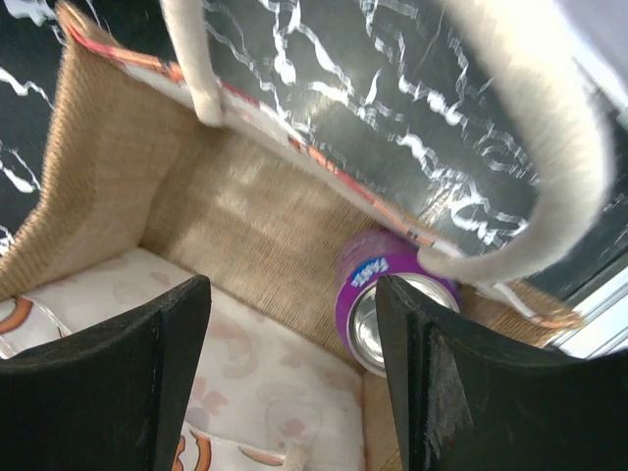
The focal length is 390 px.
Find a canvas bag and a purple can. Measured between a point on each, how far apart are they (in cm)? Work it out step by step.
Canvas bag: at (173, 185), depth ≈ 29.0 cm
Purple can: at (374, 254), depth ≈ 20.1 cm
Gap in the image plane ≈ 14.6 cm
Depth gap = 29.0 − 20.1 = 8.9 cm
Total distance = √(gap in the image plane² + depth gap²) = √(14.6² + 8.9²) = 17.1 cm
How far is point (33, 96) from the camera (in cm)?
28.6
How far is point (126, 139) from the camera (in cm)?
18.1
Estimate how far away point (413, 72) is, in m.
0.271
